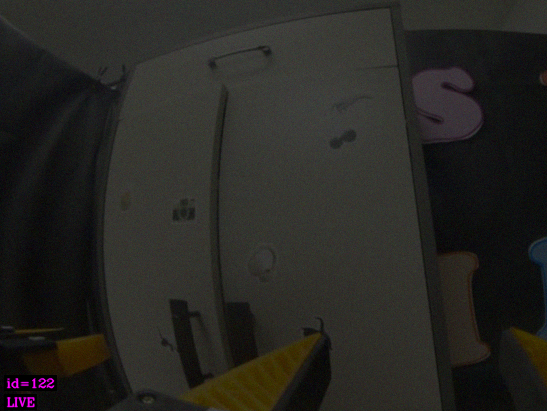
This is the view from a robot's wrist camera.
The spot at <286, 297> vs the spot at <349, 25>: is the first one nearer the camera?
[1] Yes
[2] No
[1] Yes
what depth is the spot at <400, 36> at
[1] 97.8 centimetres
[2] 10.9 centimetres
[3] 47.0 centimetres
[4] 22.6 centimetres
[3] 47.0 centimetres
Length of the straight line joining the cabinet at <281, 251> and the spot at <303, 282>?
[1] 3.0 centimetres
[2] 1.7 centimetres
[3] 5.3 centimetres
[3] 5.3 centimetres
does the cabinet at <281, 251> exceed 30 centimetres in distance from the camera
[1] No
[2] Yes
[2] Yes
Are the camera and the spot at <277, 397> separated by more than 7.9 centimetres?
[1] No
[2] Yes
[2] Yes
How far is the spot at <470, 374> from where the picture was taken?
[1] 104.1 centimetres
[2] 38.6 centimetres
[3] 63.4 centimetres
[3] 63.4 centimetres
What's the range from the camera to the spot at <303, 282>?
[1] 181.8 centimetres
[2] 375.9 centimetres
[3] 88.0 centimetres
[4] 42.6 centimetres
[4] 42.6 centimetres
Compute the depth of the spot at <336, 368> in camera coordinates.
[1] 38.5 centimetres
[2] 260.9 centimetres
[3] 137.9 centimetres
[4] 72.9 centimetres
[1] 38.5 centimetres
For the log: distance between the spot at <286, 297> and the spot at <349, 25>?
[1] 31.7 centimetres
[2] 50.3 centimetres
[2] 50.3 centimetres
